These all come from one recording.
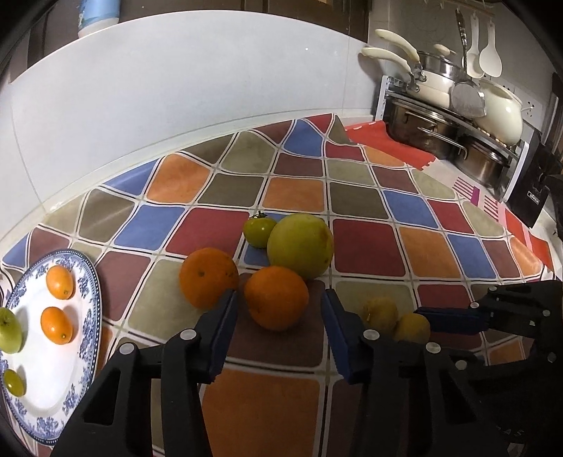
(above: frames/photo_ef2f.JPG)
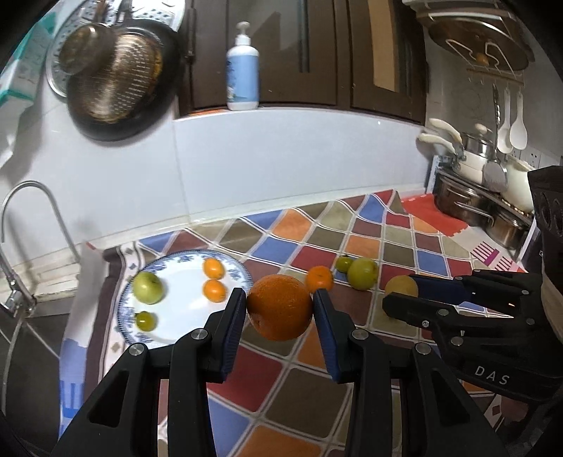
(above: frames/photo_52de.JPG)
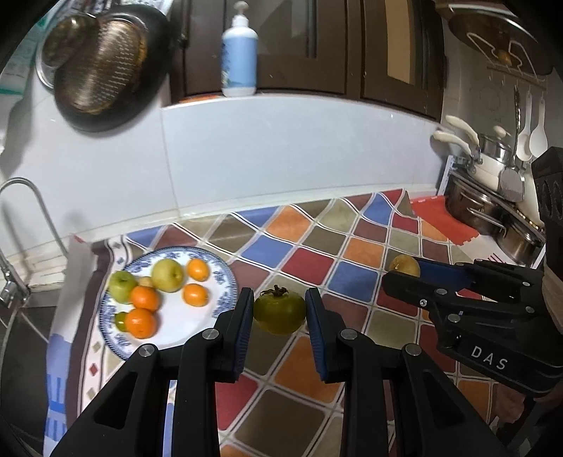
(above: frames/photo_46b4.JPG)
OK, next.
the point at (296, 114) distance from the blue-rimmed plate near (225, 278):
29.4 cm.
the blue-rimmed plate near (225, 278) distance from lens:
29.5 cm.
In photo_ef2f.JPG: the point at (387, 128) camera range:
47.5 cm.
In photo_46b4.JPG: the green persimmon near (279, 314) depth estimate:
10.7 cm.
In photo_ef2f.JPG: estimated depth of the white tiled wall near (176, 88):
21.3 cm.
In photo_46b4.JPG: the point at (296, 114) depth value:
34.1 cm.
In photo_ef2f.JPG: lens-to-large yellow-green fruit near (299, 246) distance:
13.6 cm.
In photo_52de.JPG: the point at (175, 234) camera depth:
37.1 cm.
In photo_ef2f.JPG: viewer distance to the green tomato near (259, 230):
17.2 cm.
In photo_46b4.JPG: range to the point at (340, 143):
39.7 cm.
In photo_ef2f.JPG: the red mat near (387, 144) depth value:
41.8 cm.
